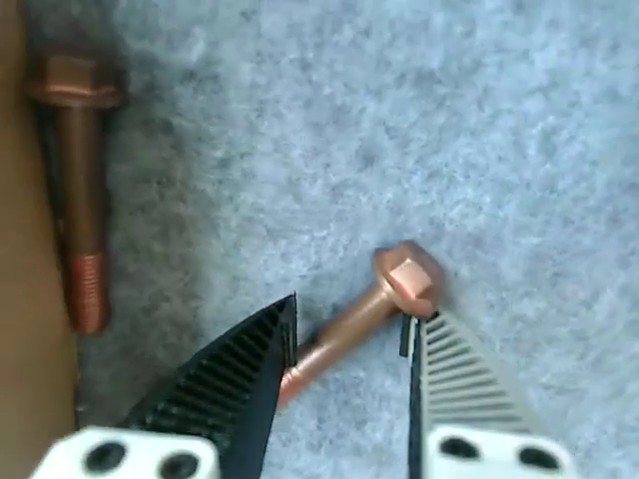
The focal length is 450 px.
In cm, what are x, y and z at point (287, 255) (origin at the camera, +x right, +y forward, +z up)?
(-0.8, 11.5, -0.4)

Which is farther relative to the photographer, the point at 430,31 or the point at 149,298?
the point at 149,298

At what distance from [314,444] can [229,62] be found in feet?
0.361

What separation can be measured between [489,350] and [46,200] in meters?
0.116

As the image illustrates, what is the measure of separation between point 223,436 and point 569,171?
0.297 ft

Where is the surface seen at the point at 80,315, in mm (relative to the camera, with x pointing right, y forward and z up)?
(-63, 118, -20)

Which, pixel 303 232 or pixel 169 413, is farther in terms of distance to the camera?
pixel 303 232

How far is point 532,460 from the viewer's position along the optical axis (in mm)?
73

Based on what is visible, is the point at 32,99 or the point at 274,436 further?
the point at 274,436

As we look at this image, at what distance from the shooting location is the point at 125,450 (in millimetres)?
73

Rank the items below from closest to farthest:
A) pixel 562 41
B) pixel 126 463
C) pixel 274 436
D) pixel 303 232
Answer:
pixel 126 463 < pixel 562 41 < pixel 303 232 < pixel 274 436

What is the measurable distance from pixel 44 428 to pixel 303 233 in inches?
3.28

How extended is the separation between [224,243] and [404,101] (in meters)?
0.056

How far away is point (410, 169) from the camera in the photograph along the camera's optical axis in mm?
103

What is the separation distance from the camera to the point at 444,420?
3.19 inches

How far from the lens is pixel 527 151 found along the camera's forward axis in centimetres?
10.0

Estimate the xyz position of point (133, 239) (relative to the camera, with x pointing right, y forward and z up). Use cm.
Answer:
(-4.8, 11.7, 0.0)

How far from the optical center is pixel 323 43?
0.095m

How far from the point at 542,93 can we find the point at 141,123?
89 mm

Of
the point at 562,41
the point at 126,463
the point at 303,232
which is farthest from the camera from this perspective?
the point at 303,232

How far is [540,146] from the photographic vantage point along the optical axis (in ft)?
0.325

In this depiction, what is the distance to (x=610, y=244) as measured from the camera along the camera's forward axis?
106mm

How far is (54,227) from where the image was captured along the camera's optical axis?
0.108 meters
